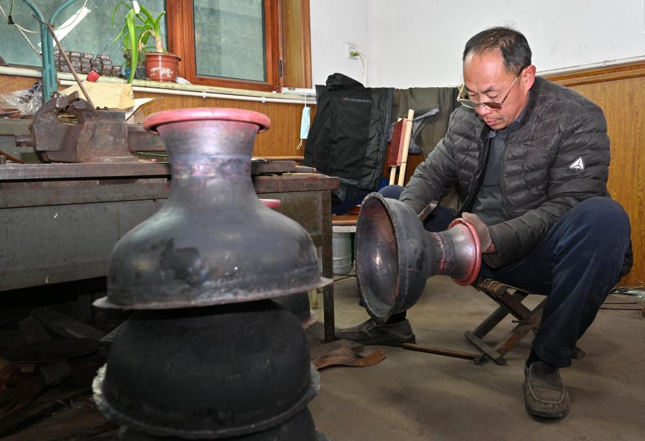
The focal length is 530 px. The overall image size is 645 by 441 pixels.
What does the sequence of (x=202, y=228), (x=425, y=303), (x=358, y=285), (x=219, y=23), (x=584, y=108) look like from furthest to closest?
(x=219, y=23) → (x=425, y=303) → (x=584, y=108) → (x=358, y=285) → (x=202, y=228)

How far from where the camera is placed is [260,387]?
97cm

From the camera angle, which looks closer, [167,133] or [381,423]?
[167,133]

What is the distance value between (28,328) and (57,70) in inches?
69.8

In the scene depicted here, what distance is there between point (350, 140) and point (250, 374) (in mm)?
3453

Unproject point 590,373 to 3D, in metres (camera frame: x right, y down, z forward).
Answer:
(1.18, 0.67, 2.31)

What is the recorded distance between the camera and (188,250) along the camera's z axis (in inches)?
36.0

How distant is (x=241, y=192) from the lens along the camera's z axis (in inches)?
41.3

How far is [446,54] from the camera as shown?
4.73 metres

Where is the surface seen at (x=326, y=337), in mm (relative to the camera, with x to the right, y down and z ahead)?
(20, 591, 2654)

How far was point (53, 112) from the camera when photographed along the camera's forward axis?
1676mm

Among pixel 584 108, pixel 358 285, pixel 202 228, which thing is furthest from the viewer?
pixel 584 108

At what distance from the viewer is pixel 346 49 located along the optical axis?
5039mm

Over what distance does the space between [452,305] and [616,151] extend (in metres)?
1.72

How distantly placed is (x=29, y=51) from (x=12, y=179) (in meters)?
2.73

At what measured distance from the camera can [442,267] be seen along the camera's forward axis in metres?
1.57

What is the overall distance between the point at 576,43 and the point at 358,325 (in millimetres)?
2846

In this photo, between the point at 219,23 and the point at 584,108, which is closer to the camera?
the point at 584,108

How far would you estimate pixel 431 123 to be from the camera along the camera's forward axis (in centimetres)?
432

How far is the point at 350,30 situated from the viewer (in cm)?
505

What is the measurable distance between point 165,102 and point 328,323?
2.38m

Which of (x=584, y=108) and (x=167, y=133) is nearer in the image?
(x=167, y=133)

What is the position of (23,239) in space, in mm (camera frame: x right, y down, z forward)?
(-880, 57, 1547)
